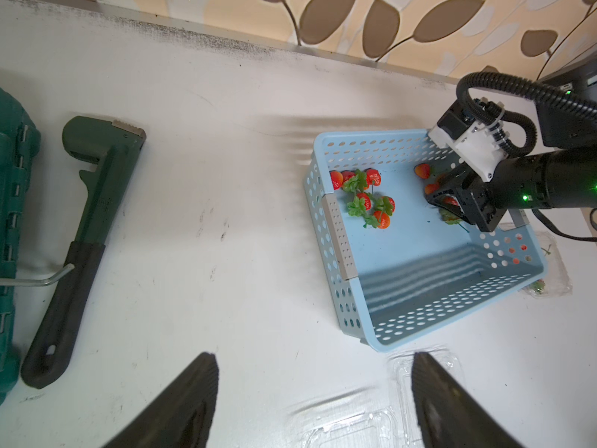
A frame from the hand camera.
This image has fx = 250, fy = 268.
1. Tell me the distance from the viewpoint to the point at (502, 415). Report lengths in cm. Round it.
33
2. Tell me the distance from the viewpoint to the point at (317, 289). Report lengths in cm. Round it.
30
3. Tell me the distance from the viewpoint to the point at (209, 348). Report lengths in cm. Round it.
25
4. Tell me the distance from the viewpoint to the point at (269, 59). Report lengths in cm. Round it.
38
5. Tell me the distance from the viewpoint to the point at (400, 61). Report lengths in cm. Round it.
48
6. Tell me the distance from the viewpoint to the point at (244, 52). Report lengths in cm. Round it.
37
